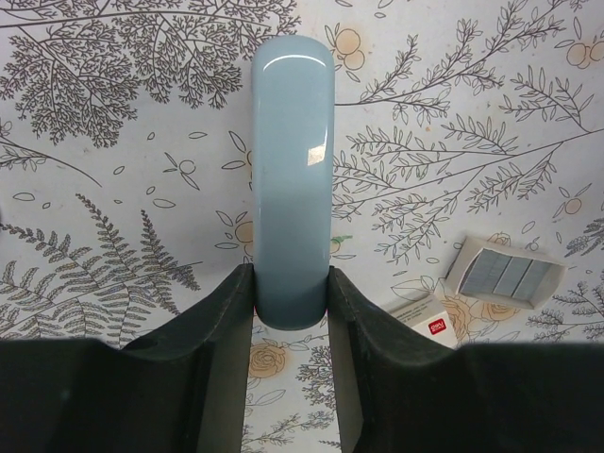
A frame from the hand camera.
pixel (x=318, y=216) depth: 12.9 cm
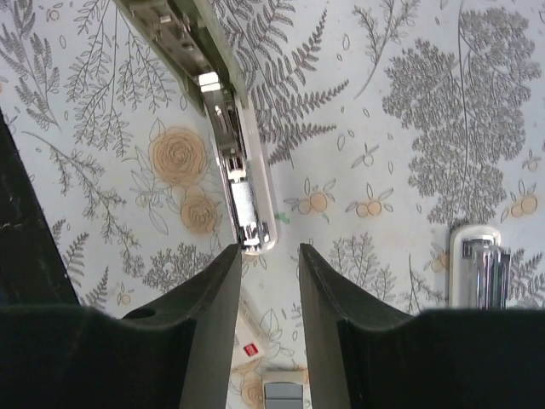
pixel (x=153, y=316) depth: 6.9 cm
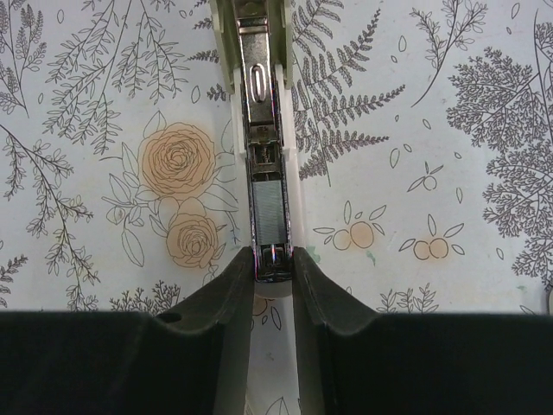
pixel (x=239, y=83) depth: 14.2 cm
